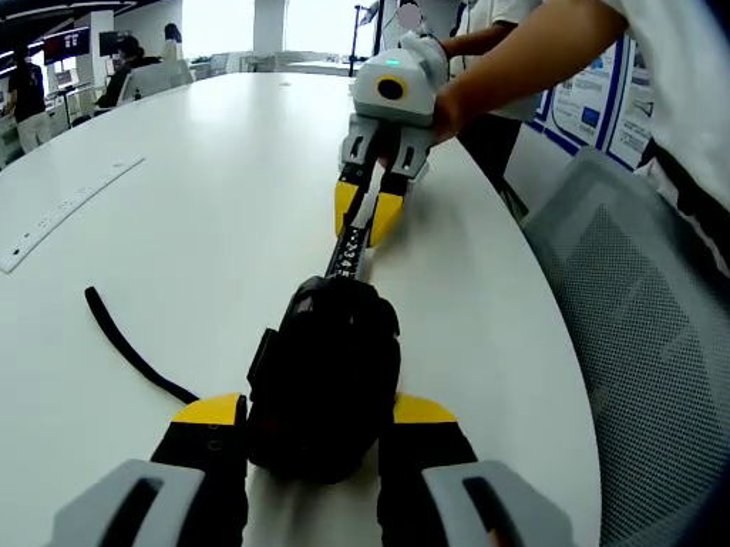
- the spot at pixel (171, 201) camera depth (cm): 28.3
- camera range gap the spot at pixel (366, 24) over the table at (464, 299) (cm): 210.0
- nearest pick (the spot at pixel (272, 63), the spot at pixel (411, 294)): spot at pixel (411, 294)
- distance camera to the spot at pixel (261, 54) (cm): 420.3
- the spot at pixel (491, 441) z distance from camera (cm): 15.5
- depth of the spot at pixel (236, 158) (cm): 38.9
